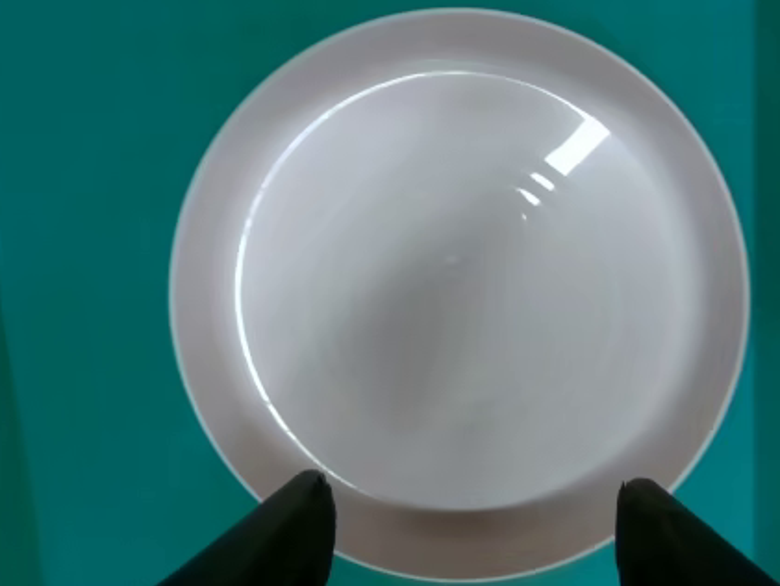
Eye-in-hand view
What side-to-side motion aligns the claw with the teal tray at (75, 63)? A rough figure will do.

6 in left, approximately.

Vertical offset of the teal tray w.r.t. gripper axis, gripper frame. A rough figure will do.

2 in up.

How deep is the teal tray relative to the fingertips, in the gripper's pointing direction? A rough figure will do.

Something like 6 in.

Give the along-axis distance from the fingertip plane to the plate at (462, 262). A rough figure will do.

Close to 5 in.

